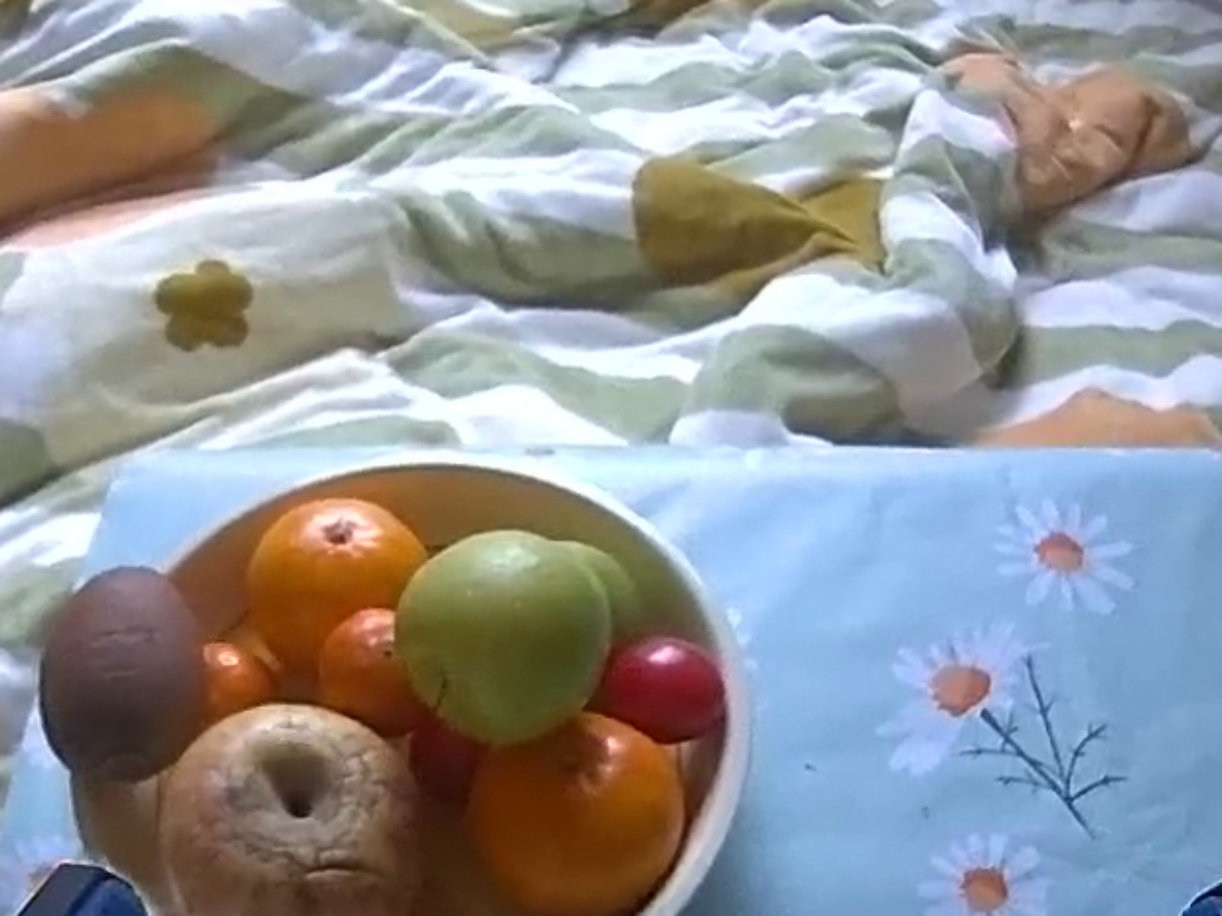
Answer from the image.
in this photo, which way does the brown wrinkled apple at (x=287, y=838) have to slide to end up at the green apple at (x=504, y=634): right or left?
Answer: right
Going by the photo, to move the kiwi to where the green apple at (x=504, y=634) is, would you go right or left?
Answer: right
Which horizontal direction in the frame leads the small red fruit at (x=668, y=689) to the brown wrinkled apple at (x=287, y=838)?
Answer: left
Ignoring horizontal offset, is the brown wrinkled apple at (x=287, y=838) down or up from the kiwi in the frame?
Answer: down
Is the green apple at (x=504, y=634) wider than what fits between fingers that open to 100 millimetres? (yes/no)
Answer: no
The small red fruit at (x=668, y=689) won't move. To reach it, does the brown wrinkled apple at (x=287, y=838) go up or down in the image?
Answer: up
